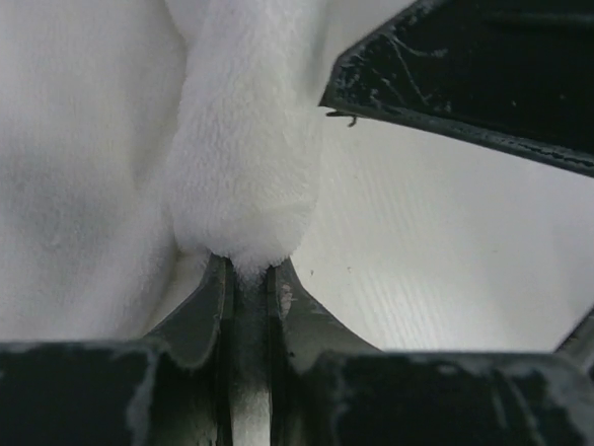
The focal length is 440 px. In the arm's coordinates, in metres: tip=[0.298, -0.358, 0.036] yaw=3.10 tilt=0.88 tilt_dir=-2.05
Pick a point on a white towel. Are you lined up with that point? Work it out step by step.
White towel: pixel (249, 162)
Going straight down, the gripper lands at: (222, 244)
Gap right in the picture ≈ -0.010 m (as if seen from straight overhead; perspective puts the point's pixel right of the landing spot)
Gap up in the picture ≈ 0.033 m
Picture right, in the arm's axes = (cos(yaw), sin(yaw)) = (cos(3.10), sin(3.10)) = (-0.999, 0.042)
Picture up, in the arm's axes = (-sin(yaw), cos(yaw)) = (-0.042, -0.999)
Move = gap right · picture right + gap up · picture up = -0.010 · (-0.999, 0.042) + 0.033 · (-0.042, -0.999) = (0.009, -0.033) m
New position = tip + move = (0.298, -0.358) + (0.009, -0.033) = (0.307, -0.391) m
Length of the move = √(0.009² + (-0.033)²) = 0.034 m
Lined up (within 0.02 m)? 0.034 ≥ 0.02, so no
